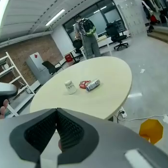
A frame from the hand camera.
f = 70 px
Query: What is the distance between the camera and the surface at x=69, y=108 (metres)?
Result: The surface at x=69, y=108 sits about 0.430 metres away.
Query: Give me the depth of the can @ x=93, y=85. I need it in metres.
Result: It's 0.478 metres away.
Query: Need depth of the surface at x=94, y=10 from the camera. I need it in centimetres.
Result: 319.7 centimetres from the camera.
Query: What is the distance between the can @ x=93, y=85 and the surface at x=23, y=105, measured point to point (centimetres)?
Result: Somewhere around 281.7 centimetres.
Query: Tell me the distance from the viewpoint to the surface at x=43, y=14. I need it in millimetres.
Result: Looks like 1927 millimetres.
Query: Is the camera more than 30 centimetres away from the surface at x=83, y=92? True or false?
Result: True
